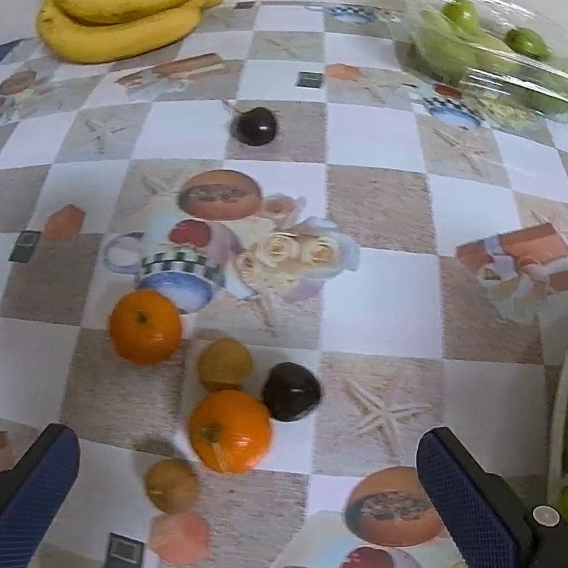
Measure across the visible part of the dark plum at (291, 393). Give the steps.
Real size ≈ 2.7 cm
Endpoints: (274, 366), (306, 417)
Apparent size = √((306 - 274)² + (417 - 366)²) = 60 px
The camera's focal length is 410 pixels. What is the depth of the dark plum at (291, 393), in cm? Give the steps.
Depth = focal length × real size / apparent size = 410 × 2.7 / 60 = 18.4 cm
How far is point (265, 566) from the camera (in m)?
0.161
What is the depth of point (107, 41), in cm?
30.4
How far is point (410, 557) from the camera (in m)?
0.156
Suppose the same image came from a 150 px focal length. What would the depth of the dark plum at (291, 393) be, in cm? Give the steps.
Depth = focal length × real size / apparent size = 150 × 2.7 / 60 = 6.8 cm
